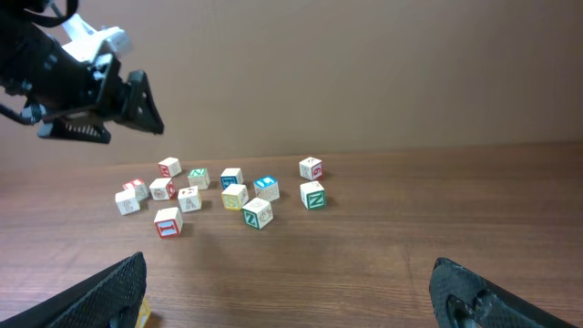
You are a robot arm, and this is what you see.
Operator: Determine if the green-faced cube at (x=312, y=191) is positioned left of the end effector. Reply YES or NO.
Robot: NO
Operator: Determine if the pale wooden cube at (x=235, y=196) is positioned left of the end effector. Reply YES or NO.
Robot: YES
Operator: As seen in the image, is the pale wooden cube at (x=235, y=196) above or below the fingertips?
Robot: above
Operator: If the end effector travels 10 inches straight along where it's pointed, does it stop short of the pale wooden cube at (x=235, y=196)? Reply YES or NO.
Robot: YES
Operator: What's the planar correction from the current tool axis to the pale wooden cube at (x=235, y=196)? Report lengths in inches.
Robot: left by 3.4 inches / down by 6.6 inches
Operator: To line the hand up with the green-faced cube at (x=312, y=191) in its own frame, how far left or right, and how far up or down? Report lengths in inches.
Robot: right by 1.3 inches / down by 6.0 inches
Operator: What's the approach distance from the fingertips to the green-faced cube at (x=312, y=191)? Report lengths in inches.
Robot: 12.4 inches
